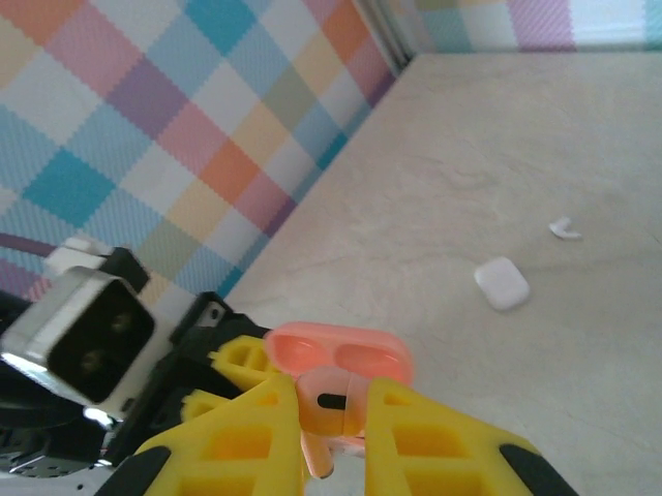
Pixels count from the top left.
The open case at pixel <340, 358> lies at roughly 5.8 inches from the camera.
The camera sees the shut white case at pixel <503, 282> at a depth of 17.5 inches.
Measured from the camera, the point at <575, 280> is 16.5 inches away.
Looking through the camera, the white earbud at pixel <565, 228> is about 17.7 inches away.
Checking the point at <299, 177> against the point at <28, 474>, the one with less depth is the point at <28, 474>.
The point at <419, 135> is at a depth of 26.5 inches.
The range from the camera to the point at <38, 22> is 19.7 inches.
